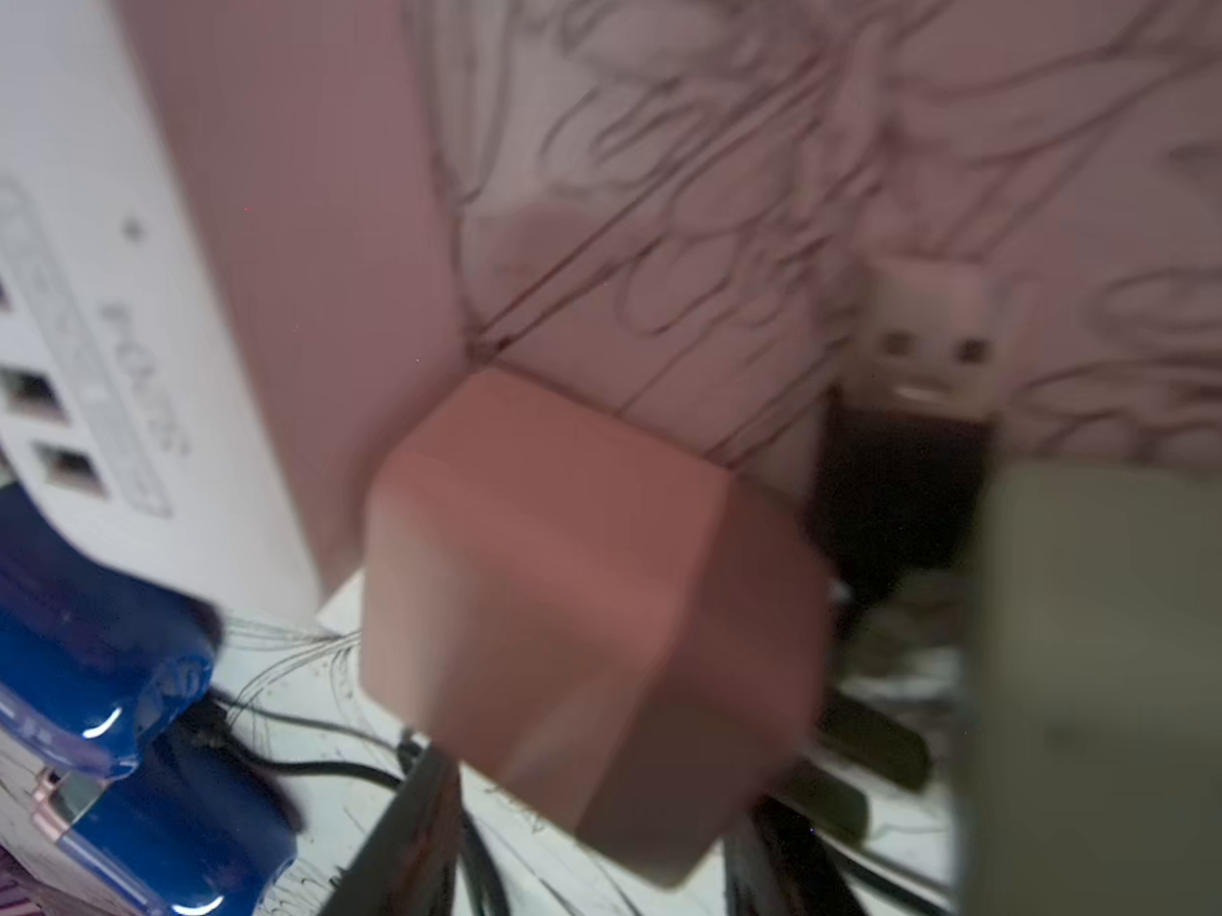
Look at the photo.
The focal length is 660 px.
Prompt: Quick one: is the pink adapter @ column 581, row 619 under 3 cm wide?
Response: no

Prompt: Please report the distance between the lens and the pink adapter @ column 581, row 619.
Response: roughly 6.4 cm

